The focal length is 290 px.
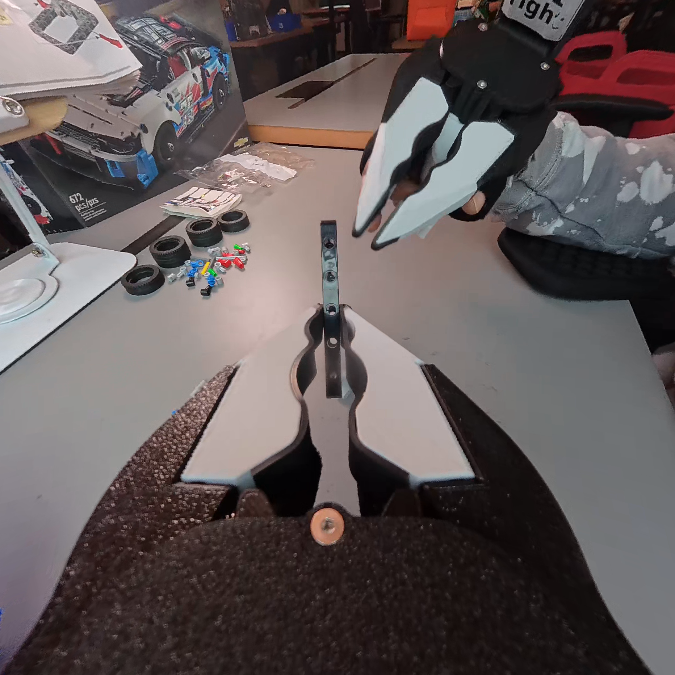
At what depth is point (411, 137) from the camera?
0.164 meters

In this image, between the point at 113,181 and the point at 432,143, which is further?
the point at 113,181

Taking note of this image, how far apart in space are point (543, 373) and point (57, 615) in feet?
0.978

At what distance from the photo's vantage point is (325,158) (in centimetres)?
59.9

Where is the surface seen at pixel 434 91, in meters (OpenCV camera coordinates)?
(0.056, -0.143, 0.170)

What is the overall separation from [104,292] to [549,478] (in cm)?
47.0

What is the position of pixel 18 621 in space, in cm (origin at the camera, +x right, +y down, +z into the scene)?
(-17.4, 15.5, 15.9)

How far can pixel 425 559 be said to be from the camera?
0.155 ft

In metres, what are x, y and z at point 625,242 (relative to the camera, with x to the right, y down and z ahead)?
(0.284, -0.094, 0.287)

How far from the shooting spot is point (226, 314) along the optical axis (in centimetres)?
31.4

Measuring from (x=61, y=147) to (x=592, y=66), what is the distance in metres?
1.388

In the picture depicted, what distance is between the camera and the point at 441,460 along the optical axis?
67 mm

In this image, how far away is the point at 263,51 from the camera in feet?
8.908

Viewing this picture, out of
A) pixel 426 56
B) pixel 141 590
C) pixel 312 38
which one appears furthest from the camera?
pixel 312 38

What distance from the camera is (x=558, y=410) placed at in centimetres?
22.5

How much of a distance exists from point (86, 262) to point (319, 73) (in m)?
1.135

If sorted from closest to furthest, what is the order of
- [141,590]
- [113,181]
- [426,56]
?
[141,590] → [426,56] → [113,181]

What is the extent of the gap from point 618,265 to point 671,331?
0.440 feet

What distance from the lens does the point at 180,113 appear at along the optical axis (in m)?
0.500

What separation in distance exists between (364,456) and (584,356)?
28.0 cm

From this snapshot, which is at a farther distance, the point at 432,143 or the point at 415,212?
the point at 432,143

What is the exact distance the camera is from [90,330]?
1.001ft

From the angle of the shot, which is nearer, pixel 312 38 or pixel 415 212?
pixel 415 212
